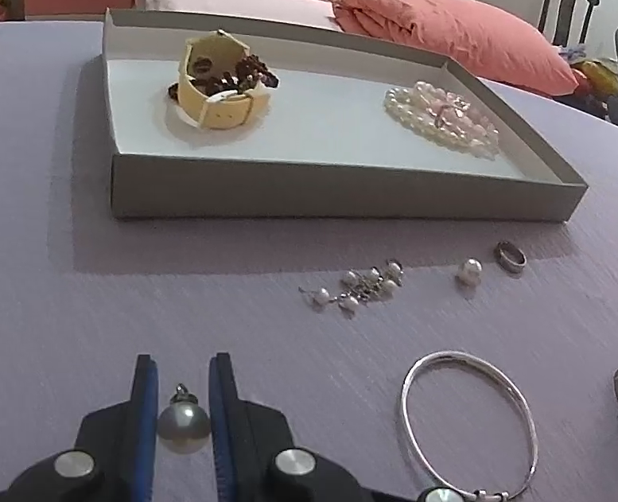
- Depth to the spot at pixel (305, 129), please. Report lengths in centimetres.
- About 31.4 cm.
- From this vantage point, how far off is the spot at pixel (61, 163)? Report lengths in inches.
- About 8.8 in.
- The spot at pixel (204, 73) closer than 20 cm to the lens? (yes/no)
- No.
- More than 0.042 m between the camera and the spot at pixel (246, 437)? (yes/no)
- Yes.
